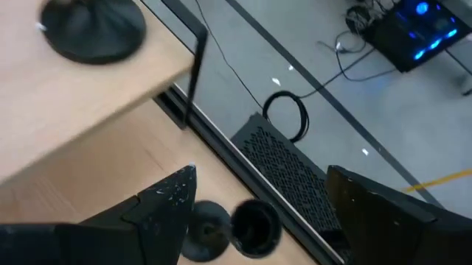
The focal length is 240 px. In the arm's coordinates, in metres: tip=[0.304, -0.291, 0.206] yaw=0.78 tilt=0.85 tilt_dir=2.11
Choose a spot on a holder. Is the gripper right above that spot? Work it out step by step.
Holder: at (220, 228)
Spot straight below the gripper: (203, 221)
Error right in the picture ≈ 0.019 m
Error up in the picture ≈ -0.008 m
Picture right, in the arm's axes = (cos(yaw), sin(yaw)) = (cos(0.78), sin(0.78)) = (0.711, 0.703)
Picture up, in the arm's axes = (-sin(yaw), cos(yaw)) = (-0.703, 0.711)
Move = error right * picture right + error up * picture up = 0.019 * (0.711, 0.703) + (-0.008) * (-0.703, 0.711) = (0.019, 0.008) m
New position = tip + move = (0.304, -0.291) + (0.019, 0.008) = (0.323, -0.283) m
Distance to move = sqrt(0.019^2 + 0.008^2) = 0.021 m
Lined up (within 0.02 m)? 0.021 >= 0.02, so no
